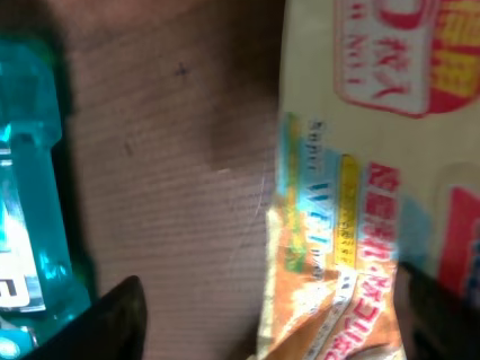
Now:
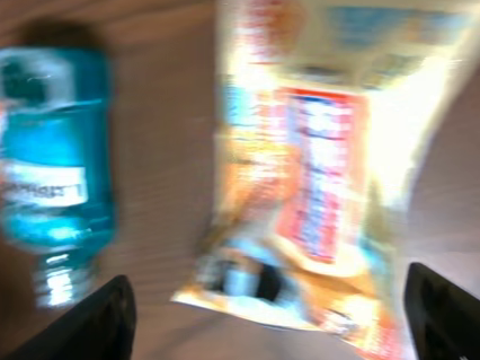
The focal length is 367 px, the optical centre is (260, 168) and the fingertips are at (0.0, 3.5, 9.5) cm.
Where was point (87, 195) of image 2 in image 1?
[29, 294]
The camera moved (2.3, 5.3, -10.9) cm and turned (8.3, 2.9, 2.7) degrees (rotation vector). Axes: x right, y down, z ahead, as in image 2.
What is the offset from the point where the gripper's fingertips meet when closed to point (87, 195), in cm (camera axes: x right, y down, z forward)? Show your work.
Same point in image 1: (29, 294)
Lens distortion: small
With the camera's turn undone = (29, 294) rotated by (-8.3, -2.9, -2.7) degrees = (-7, 376)
Parallax in y = 376 − 195 = 181 px
Pixels from centre = 376 − 168 = 208 px
Depth = (focal length × move down − pixels from centre × move ahead) / parallax = (367 × 5.3 − 208 × (-10.9)) / 181 = (1945.1 − (-2267.2)) / 181 = 4212.3 / 181 = 23.3 cm
Right of the camera = (x − centre x) × depth / focal length = (87 − 260) × 23.3 / 367 = -11.0 cm
Down from the camera = (y − centre y) × depth / focal length = (195 − 168) × 23.3 / 367 = 1.7 cm
From the fingertips = (right, down, depth) − fingertips = (-11.0, 1.7, 23.3) − (0.0, 3.5, 9.5) = (-11.0, -1.8, 13.8) cm
Between the fingers? no
